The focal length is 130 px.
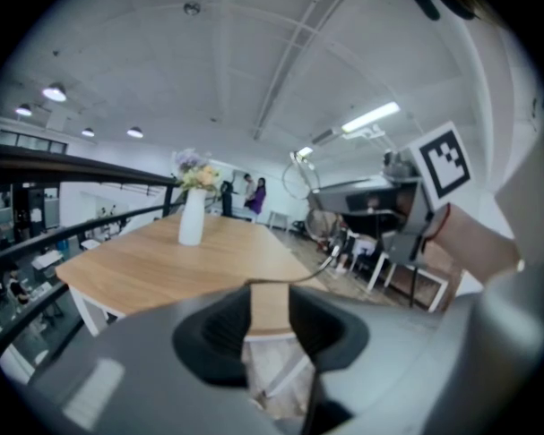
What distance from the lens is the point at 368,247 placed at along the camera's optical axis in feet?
8.698

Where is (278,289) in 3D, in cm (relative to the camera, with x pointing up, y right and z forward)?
(-22.0, 2.0, 38.1)

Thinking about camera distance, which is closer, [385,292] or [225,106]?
[385,292]

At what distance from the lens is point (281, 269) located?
1.695 feet

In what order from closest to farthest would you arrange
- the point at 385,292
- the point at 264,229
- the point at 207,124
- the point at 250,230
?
the point at 250,230, the point at 264,229, the point at 385,292, the point at 207,124

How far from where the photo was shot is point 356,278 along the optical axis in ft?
7.595

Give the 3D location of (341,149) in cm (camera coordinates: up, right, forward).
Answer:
(213.2, 217.4, 366.4)

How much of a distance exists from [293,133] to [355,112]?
2.117 metres

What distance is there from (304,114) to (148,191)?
5.204m

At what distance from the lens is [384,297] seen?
172.0 cm

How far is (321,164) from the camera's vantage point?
5212mm

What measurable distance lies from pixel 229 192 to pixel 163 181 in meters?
0.998

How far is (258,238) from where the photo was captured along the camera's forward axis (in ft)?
2.847

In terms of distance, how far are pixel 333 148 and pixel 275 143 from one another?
2.321 meters

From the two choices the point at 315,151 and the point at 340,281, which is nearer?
the point at 340,281

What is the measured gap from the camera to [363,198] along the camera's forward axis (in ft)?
0.415

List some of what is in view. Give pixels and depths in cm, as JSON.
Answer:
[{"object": "table", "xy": [162, 259], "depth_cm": 33.6}]

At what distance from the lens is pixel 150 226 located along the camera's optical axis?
51.1 cm
